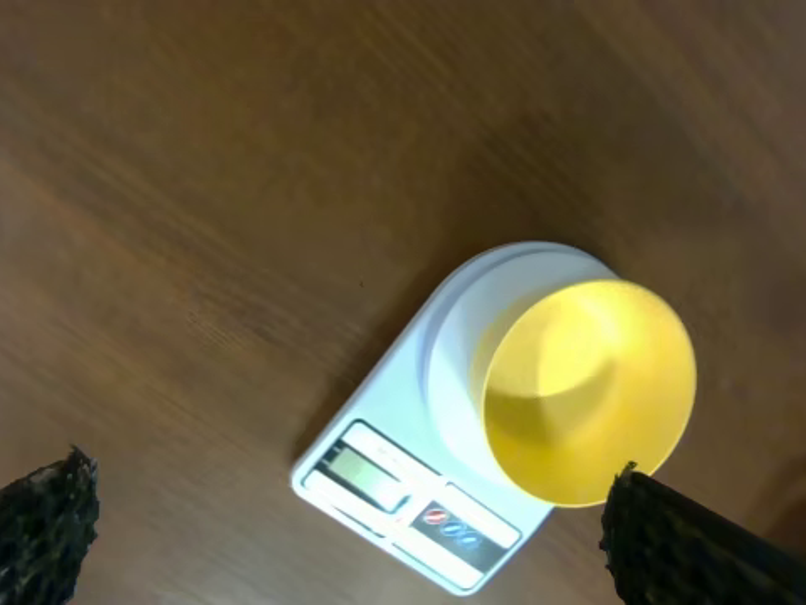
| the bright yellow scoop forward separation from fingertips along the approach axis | 19.7 centimeters |
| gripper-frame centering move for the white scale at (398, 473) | 2.4 centimeters right and 16.6 centimeters down |
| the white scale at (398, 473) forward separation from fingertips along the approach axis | 18.2 centimeters |
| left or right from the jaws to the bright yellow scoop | right |
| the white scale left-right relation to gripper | right |
